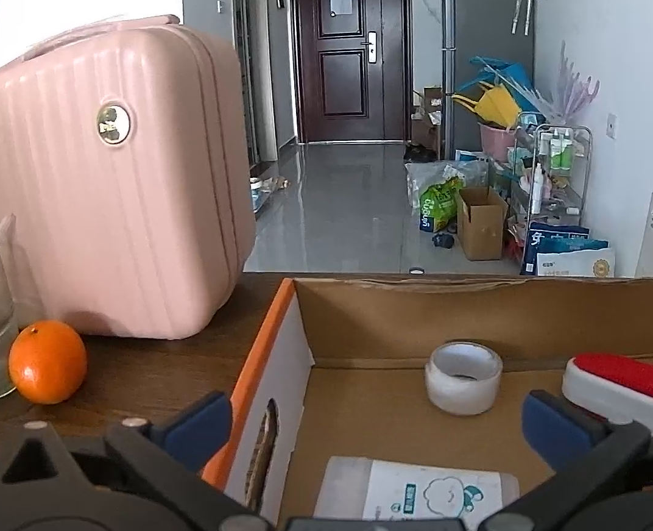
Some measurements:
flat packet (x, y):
(418,493)
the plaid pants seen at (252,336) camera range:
plaid pants not found
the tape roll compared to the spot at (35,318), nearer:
the tape roll
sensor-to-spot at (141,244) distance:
301 millimeters
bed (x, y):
not in view
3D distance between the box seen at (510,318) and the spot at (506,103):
2301 millimeters
